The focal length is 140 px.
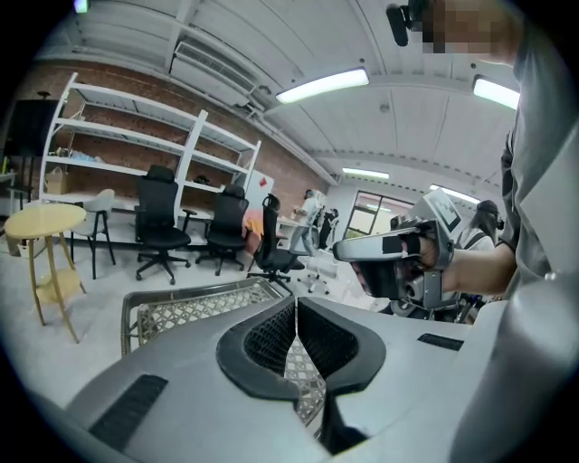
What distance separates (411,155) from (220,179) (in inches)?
144.67

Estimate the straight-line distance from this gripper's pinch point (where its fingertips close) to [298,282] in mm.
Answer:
2062

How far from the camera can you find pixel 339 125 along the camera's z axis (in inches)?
81.26

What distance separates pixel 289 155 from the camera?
3.23 metres

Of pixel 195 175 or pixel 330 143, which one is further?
pixel 330 143

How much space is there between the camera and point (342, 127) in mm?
2114

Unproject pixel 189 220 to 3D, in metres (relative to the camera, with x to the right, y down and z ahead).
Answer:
(-1.830, -0.233, 2.090)

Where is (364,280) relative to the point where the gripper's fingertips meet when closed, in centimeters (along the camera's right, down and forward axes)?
(9.0, 1.2, 6.2)

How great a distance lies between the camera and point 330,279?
2.52 meters

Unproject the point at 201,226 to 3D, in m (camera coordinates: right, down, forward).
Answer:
(-1.692, -0.126, 2.258)

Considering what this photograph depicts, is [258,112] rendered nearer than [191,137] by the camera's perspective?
No

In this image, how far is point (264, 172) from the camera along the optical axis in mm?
2854

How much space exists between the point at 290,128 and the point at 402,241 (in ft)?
11.37

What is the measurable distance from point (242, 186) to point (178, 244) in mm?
1356

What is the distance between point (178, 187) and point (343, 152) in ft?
11.12

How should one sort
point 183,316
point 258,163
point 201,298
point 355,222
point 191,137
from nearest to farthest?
1. point 183,316
2. point 201,298
3. point 191,137
4. point 258,163
5. point 355,222

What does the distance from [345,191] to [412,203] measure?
2324 millimetres

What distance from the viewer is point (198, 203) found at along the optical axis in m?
2.10

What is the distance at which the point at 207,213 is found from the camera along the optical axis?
1902 mm

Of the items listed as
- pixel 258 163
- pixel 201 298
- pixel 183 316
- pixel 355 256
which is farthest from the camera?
pixel 258 163

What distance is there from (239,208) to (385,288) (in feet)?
6.71

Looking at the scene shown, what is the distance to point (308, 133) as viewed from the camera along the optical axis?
8.771ft

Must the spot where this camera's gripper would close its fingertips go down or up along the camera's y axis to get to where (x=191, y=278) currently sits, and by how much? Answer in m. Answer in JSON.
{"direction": "down", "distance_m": 0.448}

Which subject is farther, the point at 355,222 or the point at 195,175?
the point at 355,222

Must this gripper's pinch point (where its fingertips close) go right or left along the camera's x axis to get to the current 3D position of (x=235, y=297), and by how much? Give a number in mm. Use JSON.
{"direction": "left", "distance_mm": 242}

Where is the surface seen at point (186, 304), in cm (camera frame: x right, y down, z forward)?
(-36.1, 24.2, 36.7)

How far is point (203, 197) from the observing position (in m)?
2.13
